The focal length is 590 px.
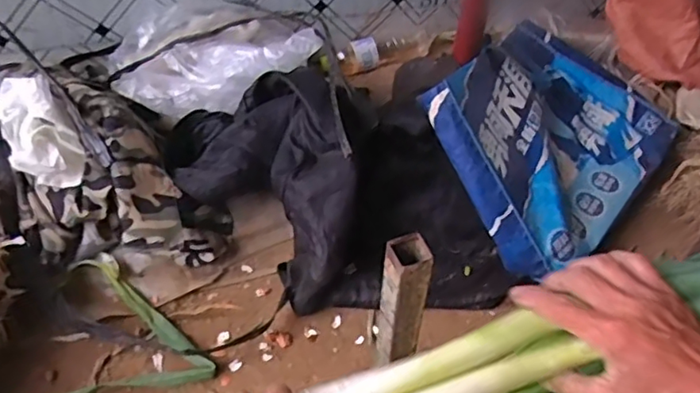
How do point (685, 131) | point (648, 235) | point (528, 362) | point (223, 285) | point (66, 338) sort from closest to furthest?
point (528, 362), point (66, 338), point (223, 285), point (648, 235), point (685, 131)

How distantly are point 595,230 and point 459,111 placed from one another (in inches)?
12.31

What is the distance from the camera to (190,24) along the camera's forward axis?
3.308ft

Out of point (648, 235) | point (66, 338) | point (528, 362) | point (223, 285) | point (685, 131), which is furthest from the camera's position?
point (685, 131)

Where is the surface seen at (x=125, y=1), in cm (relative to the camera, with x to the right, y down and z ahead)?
(-39.5, -34.2, 102.7)

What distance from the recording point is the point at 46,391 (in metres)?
0.752

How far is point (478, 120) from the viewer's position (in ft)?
2.872

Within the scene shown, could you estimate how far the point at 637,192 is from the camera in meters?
1.031

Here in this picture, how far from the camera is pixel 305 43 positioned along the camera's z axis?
95.3cm

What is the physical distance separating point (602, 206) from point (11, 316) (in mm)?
901

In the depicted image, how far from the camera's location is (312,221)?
82.1cm

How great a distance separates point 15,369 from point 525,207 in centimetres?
74.3

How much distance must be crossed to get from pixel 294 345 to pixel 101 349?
265mm

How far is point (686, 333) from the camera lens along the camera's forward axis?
391 mm

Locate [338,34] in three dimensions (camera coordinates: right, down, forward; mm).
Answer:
(-24, -333, 1200)

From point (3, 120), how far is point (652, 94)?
1188 mm

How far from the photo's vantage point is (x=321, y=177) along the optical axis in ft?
2.641

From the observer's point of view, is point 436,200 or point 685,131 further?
point 685,131

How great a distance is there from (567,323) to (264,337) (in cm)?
51.8

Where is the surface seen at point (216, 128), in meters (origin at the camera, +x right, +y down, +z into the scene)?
(-0.207, -0.105, 0.904)

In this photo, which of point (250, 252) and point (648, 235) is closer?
point (250, 252)

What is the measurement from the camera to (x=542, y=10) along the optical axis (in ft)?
4.174
